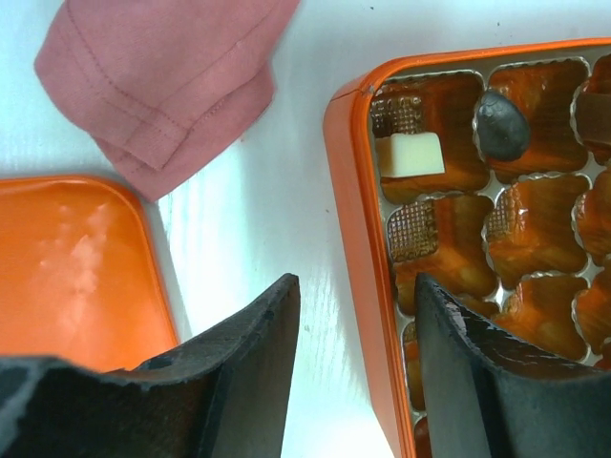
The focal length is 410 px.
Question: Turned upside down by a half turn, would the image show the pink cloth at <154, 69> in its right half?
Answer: Yes.

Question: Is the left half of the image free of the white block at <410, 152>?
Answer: Yes.

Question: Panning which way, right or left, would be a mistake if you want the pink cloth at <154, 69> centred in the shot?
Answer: Right.

